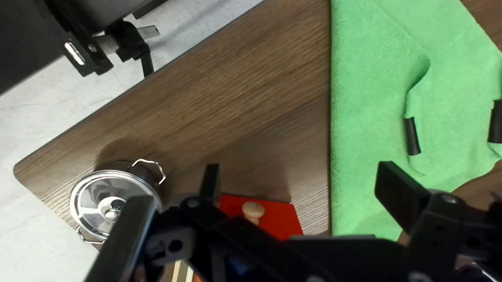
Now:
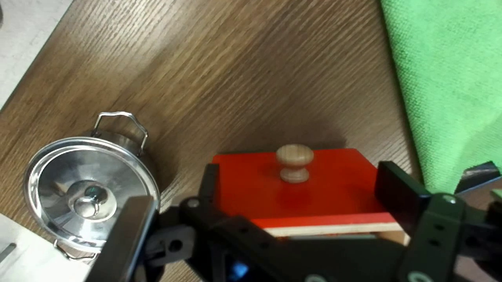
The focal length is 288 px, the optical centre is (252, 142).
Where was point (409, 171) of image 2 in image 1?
[325, 229]
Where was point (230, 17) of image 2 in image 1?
[238, 117]
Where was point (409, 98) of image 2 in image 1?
[334, 190]
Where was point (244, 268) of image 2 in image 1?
on the gripper
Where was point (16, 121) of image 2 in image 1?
[69, 143]
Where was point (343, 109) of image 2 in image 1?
[294, 185]
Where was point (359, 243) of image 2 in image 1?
on the gripper
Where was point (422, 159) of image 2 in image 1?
[333, 225]
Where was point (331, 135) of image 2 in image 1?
[282, 198]
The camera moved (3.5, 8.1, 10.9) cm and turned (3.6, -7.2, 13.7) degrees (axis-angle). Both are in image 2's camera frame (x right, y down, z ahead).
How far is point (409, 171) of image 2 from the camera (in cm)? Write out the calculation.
Same point in image 1: (325, 229)
Lens distortion: small
Corrected for the turn = (325, 229) rotated by (-3.6, 7.2, -13.7) degrees = (389, 228)
Shift in y = 228 - 171 = 57 px
Pixels from centre = 228 - 142 = 86 px
Depth = (focal length · move down - pixels from centre · move ahead) / shift = (288 · 8.1 - 86 · 10.9) / 57 = (2332.8 - 937.4) / 57 = 1395.4 / 57 = 24.5 cm
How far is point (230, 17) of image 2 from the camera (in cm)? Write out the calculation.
Same point in image 1: (238, 117)
Lens distortion: small
Corrected for the turn = (238, 117) rotated by (-3.6, 7.2, -13.7) degrees = (271, 135)
Shift in y = 135 - 17 = 118 px
Pixels from centre = 135 - 142 = -7 px
Depth = (focal length · move down - pixels from centre · move ahead) / shift = (288 · 8.1 - (-7) · 10.9) / 118 = (2332.8 - (-76.3)) / 118 = 2409.1 / 118 = 20.4 cm
